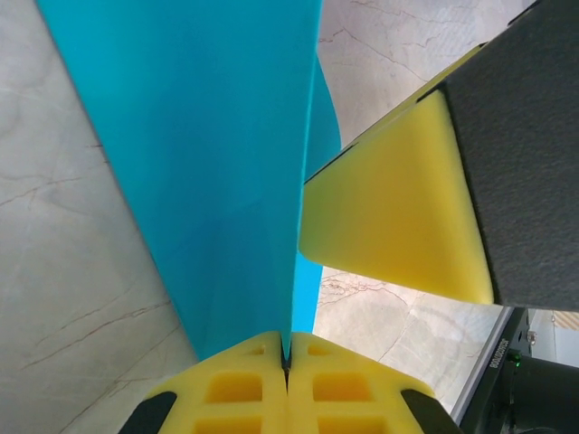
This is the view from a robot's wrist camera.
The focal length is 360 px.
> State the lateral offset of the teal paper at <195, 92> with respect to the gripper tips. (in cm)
Left 2.4 centimetres.
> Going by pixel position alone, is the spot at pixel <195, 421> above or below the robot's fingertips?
Below.
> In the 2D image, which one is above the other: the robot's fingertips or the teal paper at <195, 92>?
The teal paper at <195, 92>.
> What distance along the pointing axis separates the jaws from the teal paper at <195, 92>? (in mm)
32 millimetres.
